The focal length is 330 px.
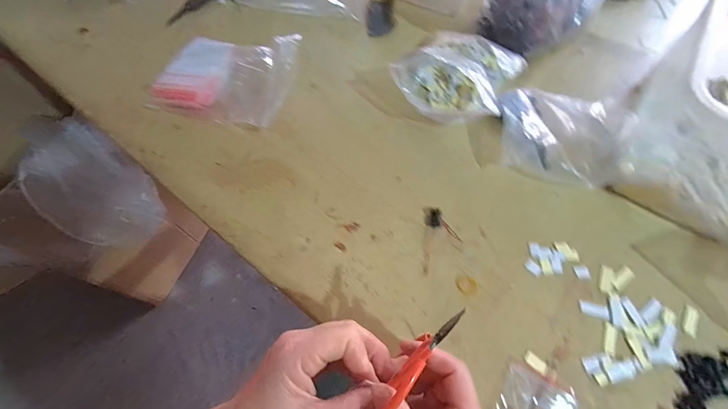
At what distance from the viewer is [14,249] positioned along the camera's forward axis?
0.643 meters

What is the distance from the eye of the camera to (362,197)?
1.279ft

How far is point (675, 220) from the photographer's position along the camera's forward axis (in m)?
0.370

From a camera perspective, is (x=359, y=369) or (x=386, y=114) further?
(x=386, y=114)

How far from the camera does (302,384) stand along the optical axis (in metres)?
0.219

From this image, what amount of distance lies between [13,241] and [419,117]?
2.623 ft

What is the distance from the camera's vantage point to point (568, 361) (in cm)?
30.9

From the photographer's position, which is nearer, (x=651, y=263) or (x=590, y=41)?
(x=651, y=263)

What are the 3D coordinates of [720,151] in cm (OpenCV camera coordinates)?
(44.6, -6.7, 41.1)

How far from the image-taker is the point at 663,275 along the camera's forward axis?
13.85 inches

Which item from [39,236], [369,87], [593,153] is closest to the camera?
[593,153]

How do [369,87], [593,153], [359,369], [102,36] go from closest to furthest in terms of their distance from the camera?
[359,369]
[593,153]
[369,87]
[102,36]

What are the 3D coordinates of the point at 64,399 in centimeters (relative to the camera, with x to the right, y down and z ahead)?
(-86.8, 56.5, 95.2)

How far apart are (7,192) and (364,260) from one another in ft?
2.256

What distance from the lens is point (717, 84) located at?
0.444 m

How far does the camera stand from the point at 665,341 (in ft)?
1.042

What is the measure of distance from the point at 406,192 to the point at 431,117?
4.78 inches

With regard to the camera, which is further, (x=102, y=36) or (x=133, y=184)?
(x=133, y=184)

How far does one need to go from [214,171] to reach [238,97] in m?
0.115

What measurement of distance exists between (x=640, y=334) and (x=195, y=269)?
3.671ft

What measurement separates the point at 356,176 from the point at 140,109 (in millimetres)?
313

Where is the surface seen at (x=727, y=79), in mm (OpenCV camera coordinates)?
(492, -168, 444)

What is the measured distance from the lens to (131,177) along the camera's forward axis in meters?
0.700
